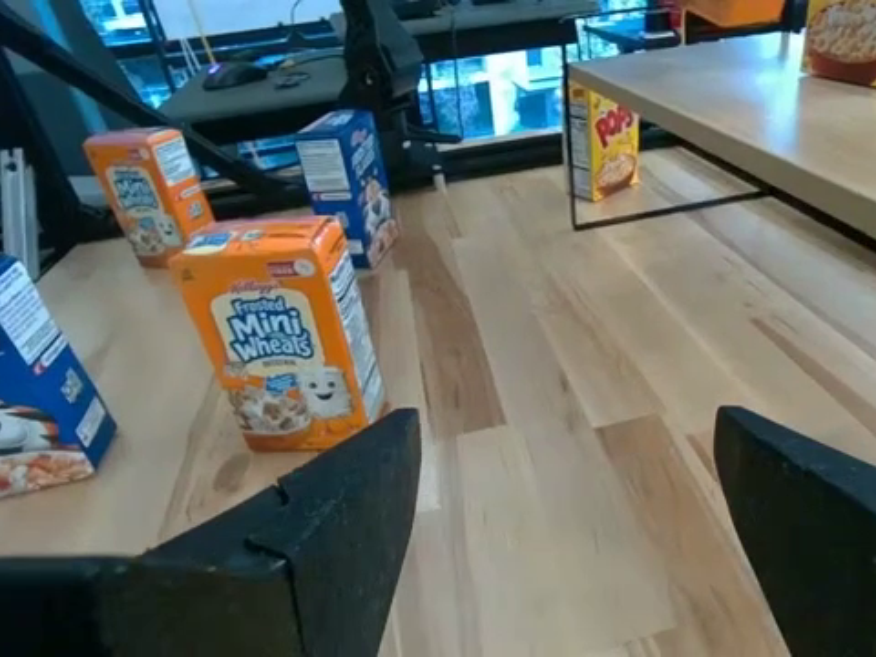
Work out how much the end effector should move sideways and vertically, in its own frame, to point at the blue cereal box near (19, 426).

0.270 metres to the left / 0.098 metres down

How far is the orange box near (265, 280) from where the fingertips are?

0.218 metres

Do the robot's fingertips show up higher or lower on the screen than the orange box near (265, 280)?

lower

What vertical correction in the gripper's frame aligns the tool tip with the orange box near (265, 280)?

0.021 metres down

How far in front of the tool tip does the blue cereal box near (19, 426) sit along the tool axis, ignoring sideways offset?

0.170 metres

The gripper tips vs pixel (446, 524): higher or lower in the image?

higher

